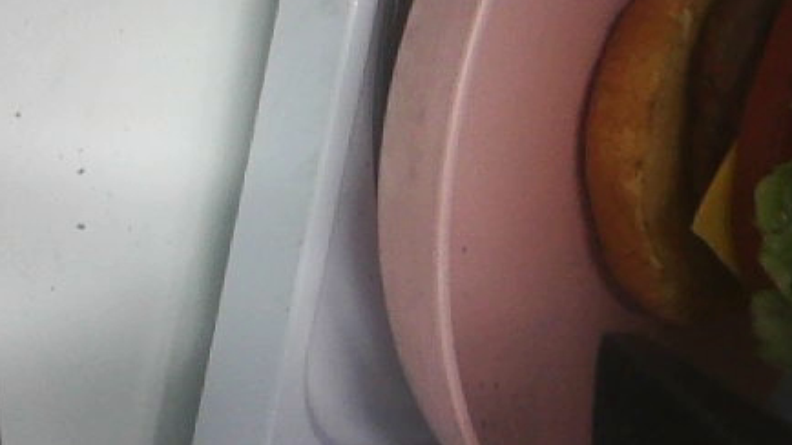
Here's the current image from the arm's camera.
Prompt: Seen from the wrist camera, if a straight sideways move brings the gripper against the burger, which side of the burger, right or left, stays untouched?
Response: Right

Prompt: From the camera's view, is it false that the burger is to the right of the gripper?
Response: No

